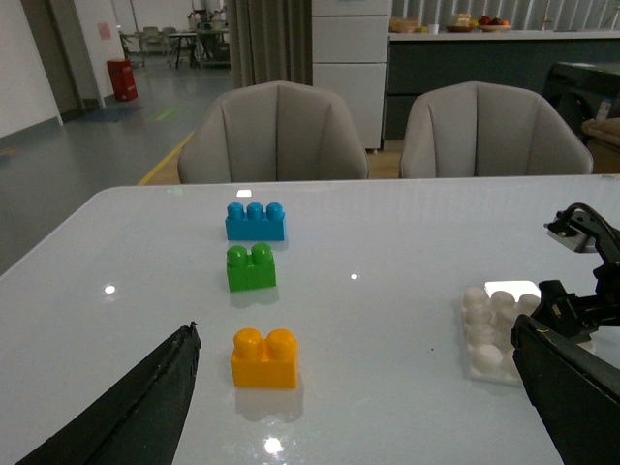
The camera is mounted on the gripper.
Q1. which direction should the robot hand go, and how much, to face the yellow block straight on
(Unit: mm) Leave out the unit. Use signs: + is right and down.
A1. [-52, +215]

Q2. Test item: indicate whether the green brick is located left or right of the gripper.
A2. left

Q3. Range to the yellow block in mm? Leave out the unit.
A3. 369

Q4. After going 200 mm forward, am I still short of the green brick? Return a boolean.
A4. True

